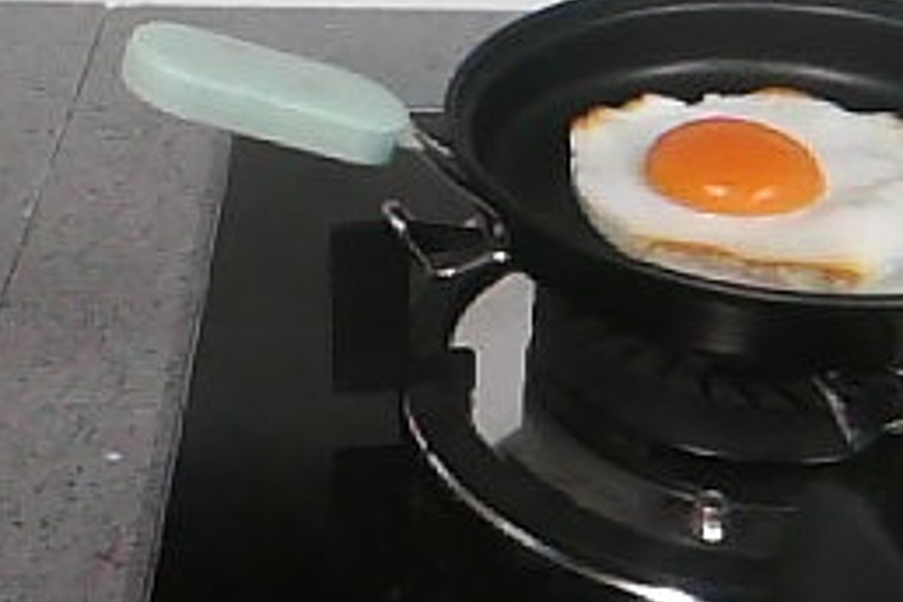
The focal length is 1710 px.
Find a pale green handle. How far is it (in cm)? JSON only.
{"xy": [264, 92], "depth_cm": 37.1}
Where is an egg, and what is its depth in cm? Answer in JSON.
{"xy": [778, 187], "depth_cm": 41.1}
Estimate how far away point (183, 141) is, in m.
0.600
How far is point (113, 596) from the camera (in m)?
0.405
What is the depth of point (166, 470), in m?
0.445
